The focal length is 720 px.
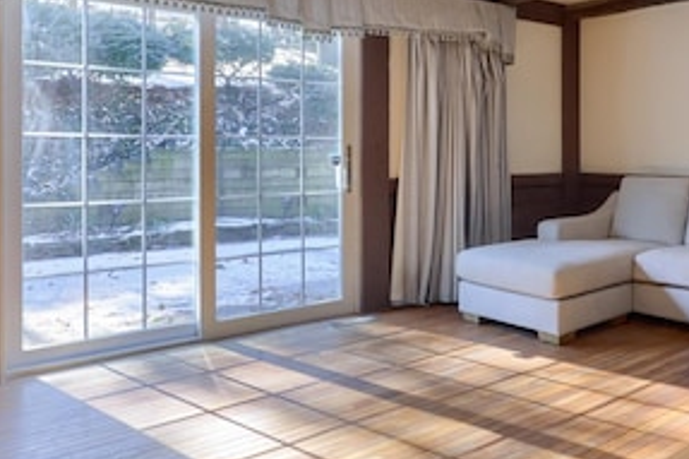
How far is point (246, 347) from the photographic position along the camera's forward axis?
4.24m

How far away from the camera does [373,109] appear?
15.4 feet

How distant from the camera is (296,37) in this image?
448cm

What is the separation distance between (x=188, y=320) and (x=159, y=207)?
0.66 meters

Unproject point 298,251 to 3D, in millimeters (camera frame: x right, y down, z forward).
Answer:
(-243, 116, 4647)

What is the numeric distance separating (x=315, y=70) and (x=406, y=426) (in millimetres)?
2450

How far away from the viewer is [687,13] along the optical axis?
4.67 metres

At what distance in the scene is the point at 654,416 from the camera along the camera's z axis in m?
2.82

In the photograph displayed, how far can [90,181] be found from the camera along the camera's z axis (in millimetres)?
4017

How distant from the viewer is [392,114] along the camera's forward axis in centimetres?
479

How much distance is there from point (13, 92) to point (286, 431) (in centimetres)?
209

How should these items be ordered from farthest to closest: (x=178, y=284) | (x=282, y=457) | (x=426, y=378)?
(x=178, y=284)
(x=426, y=378)
(x=282, y=457)

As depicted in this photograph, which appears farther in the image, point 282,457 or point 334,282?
point 334,282

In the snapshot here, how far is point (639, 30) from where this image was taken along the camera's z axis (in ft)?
16.5

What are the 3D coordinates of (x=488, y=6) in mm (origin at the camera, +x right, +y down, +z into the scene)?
(1031, -1614, 4987)

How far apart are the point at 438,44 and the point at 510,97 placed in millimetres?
813

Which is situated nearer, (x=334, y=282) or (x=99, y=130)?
(x=99, y=130)

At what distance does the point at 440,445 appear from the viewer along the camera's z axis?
108 inches

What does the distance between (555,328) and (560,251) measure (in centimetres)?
58

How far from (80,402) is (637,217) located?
3.40 meters

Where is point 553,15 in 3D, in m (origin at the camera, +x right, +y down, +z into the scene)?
(1.65, -1.71, 5.42)

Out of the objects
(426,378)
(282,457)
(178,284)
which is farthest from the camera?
(178,284)
